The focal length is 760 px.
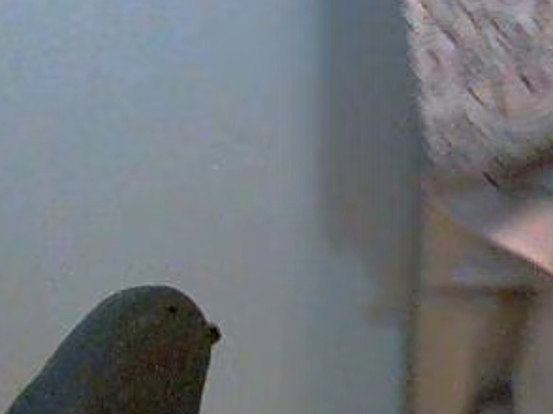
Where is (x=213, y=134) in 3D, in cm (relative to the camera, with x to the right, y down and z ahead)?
(-5.2, -6.1, 68.3)

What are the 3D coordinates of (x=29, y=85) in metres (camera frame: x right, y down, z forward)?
(-0.189, -0.092, 0.640)

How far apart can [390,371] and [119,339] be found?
2.616 ft

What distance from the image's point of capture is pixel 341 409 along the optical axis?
0.863 m

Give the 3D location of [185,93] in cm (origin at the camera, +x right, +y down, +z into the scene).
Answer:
(-7.3, -9.2, 66.1)

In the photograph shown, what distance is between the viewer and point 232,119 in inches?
26.72

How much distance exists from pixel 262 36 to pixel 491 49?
23.6 cm

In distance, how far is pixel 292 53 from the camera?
656 mm

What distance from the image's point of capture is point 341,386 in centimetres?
84.8

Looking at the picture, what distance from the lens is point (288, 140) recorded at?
2.280 ft

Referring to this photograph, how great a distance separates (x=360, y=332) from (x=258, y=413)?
0.148 meters

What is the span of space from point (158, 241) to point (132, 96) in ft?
0.460

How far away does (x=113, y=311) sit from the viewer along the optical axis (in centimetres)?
9.2

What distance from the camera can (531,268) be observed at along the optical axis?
0.543m

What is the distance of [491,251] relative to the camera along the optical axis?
0.557m

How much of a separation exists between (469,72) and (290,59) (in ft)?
0.733

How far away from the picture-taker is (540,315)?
0.568 m
